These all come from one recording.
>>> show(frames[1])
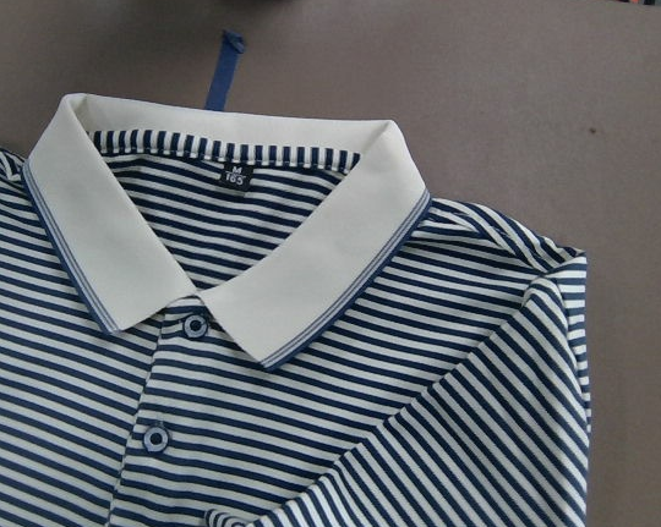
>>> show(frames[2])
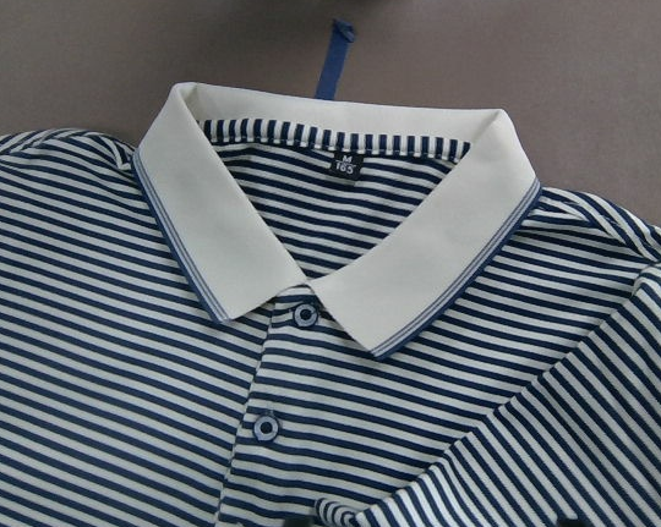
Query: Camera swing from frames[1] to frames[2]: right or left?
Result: left
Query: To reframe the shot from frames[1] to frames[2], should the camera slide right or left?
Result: left
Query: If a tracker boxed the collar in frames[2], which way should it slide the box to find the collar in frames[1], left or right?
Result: left
